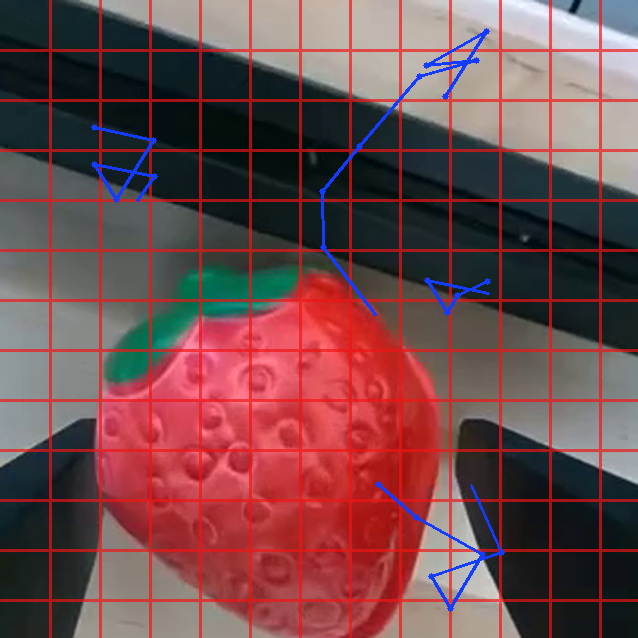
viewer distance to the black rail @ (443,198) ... 88 mm.
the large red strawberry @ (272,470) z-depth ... 72 mm.
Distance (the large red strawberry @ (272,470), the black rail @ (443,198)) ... 44 mm.
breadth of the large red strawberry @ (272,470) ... 43 mm.
